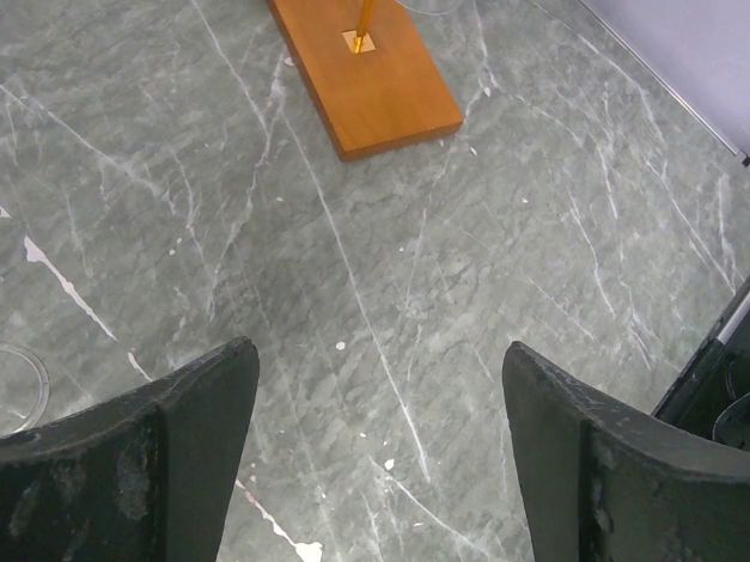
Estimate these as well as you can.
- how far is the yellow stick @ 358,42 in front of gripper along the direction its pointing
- The along-axis distance from the fingertips to the yellow stick @ 358,42 works out to 38.8 cm.
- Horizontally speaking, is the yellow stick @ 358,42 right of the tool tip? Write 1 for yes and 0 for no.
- 0
